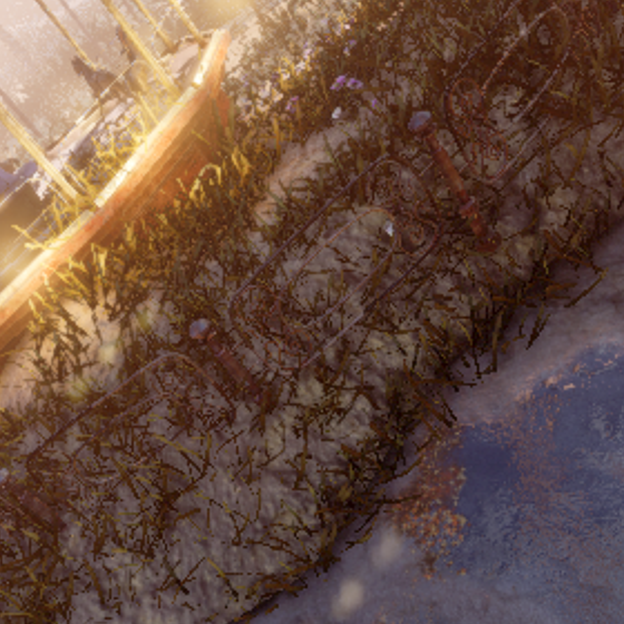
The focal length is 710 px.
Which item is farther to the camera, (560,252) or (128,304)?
(128,304)

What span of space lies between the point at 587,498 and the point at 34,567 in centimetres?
386

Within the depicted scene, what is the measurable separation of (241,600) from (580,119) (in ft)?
13.7

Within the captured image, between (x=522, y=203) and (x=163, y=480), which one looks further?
(x=522, y=203)

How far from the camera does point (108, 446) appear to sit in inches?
218

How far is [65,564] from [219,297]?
8.33 ft

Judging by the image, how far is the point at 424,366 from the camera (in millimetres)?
5204

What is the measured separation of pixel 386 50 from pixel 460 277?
388 centimetres

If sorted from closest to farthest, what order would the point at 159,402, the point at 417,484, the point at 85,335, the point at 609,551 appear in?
the point at 609,551
the point at 417,484
the point at 159,402
the point at 85,335

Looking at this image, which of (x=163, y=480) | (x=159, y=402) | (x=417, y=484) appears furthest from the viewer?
(x=159, y=402)

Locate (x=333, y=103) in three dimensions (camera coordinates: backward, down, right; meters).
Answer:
(-8.26, -2.10, 0.15)

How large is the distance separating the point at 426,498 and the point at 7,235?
8.25m

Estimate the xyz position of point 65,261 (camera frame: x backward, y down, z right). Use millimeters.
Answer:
(-7553, -501, -2639)

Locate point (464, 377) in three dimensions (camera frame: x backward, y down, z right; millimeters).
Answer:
(-5211, 506, 1042)

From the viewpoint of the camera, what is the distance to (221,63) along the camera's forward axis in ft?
31.7

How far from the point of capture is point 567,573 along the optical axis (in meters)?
3.63

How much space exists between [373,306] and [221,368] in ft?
3.92

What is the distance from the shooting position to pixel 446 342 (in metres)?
5.49

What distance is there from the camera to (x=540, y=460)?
428 centimetres

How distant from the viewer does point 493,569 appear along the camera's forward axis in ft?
12.7

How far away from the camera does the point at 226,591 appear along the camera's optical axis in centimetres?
457

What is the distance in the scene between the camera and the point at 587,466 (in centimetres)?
408

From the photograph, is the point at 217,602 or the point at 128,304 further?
the point at 128,304
